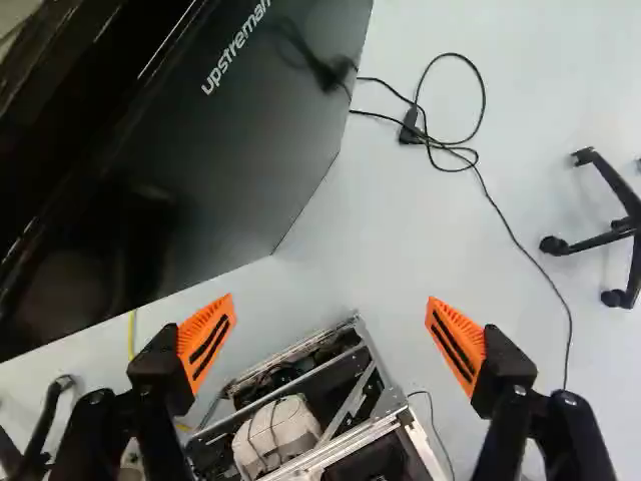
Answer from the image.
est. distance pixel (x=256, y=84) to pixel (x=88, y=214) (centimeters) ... 14.5
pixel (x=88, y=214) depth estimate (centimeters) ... 12.6
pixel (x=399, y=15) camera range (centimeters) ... 86.5
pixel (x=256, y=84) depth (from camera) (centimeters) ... 18.6
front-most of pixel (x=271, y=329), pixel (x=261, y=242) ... pixel (x=261, y=242)
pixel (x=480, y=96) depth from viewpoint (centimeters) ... 89.4
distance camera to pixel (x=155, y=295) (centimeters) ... 25.1
